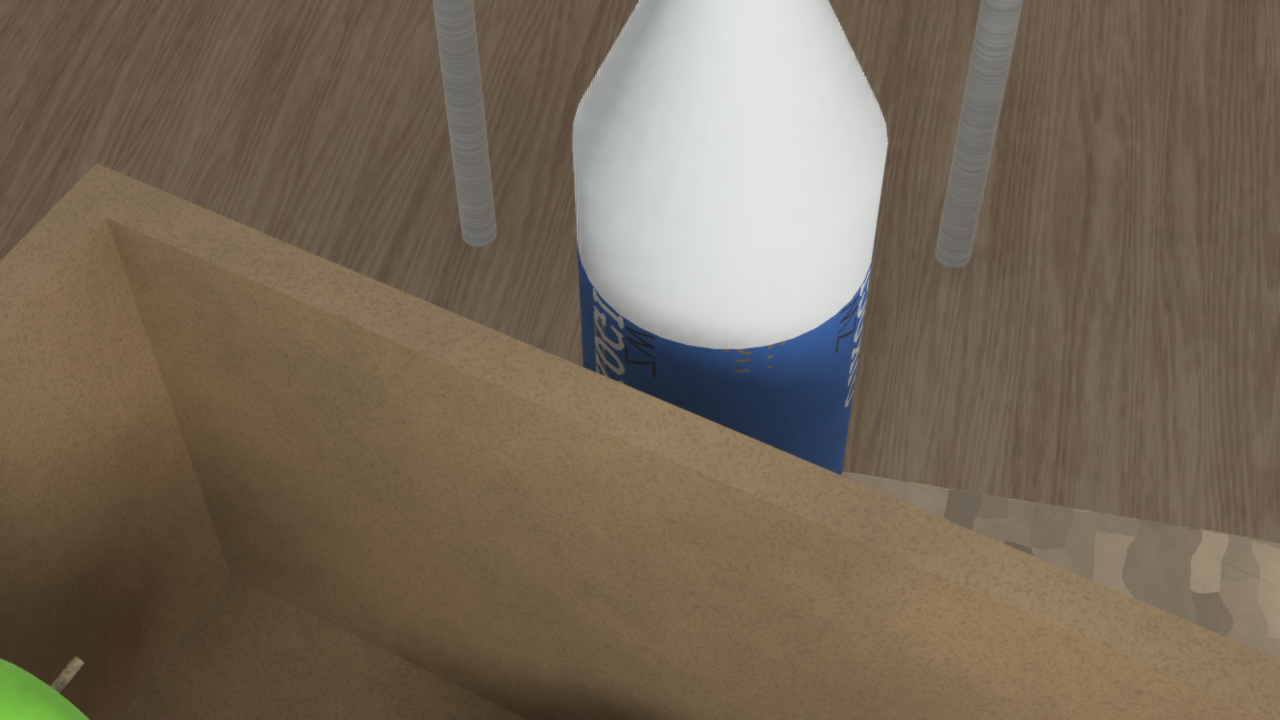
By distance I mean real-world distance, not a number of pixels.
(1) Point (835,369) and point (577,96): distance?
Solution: My estimate is 113.1 centimetres.
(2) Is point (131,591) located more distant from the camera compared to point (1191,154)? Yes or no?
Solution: no
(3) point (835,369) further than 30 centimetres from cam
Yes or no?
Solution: yes
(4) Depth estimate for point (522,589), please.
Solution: Depth: 48.6 centimetres.
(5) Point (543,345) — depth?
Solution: 140.9 centimetres from the camera.
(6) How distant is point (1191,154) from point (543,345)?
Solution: My estimate is 57.1 centimetres.
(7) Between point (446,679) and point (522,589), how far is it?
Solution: My estimate is 8.4 centimetres.
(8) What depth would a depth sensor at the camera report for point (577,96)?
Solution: Depth: 157.7 centimetres.
